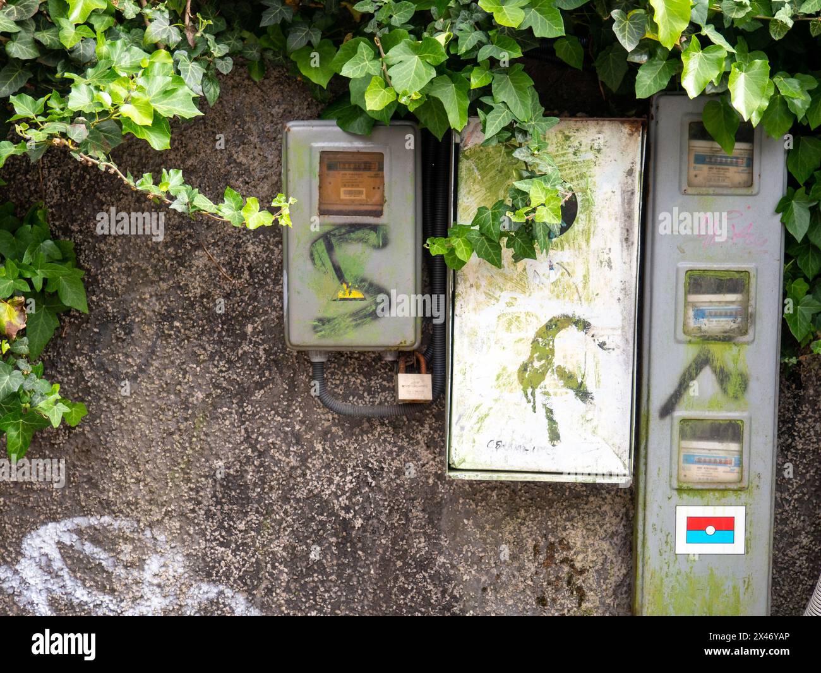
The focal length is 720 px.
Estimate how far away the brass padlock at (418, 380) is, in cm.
246.9
